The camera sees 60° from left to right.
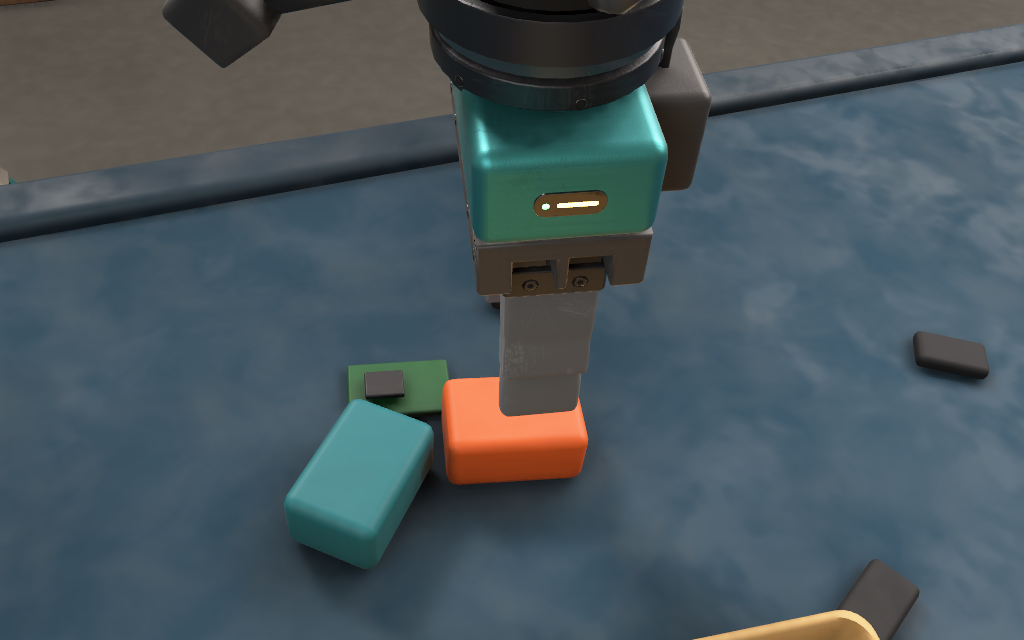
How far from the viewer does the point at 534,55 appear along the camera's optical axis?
0.680 ft

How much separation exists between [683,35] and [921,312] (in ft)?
6.308

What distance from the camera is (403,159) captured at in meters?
0.533

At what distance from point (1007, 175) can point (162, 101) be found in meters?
1.710

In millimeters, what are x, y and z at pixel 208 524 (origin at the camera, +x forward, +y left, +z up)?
(362, 125, -84)

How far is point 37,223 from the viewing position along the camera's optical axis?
0.469 m

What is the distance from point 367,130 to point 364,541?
29.2cm

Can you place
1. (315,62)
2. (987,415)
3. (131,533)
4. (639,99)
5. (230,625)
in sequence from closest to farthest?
(639,99), (230,625), (131,533), (987,415), (315,62)

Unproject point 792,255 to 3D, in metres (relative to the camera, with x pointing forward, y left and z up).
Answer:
(0.511, -0.162, 0.037)

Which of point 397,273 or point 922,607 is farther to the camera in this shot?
point 397,273

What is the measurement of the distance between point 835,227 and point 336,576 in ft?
1.173

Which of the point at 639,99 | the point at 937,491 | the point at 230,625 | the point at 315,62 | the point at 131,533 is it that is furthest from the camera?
the point at 315,62

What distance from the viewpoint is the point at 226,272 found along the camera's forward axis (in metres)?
0.464

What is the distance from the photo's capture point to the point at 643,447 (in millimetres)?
407

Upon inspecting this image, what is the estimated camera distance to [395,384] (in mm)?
410

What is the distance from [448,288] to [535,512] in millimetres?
141

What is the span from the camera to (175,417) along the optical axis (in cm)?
39.8

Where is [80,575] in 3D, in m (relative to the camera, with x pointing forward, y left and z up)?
(0.343, 0.168, -0.099)

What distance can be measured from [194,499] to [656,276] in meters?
0.263

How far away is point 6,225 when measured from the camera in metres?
0.464

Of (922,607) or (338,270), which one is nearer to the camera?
(922,607)

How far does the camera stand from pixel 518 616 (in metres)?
0.346

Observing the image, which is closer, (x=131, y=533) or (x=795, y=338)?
(x=131, y=533)
